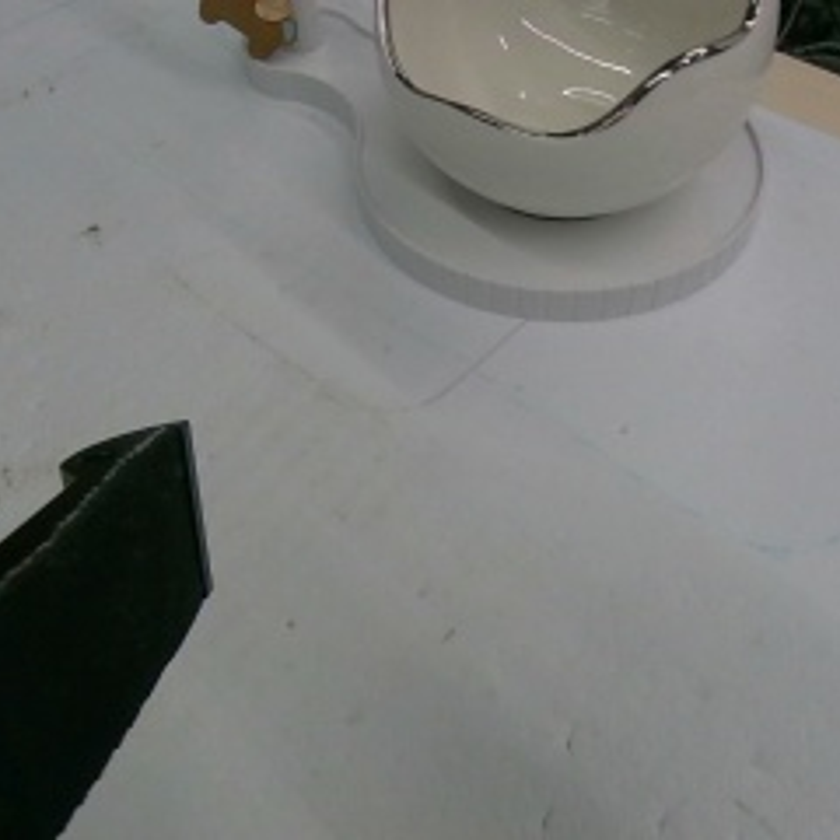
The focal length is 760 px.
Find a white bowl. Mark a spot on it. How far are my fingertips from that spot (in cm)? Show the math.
Where the fingertips would meet: at (542, 463), depth ≈ 11.2 cm
White bowl: at (572, 99), depth ≈ 31.5 cm
Ahead = object depth − fingertip depth = 31.5 − 11.2 = 20.3 cm
Right of the fingertips ≈ 2.9 cm
Down from the fingertips ≈ -13.9 cm
Straight-line distance = √(ahead² + right² + down²) = √(20.3² + 2.9² + (-13.9)²) = 24.8 cm
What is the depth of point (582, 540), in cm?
22.6
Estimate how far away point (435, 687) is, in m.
0.201
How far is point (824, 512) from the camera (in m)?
0.230
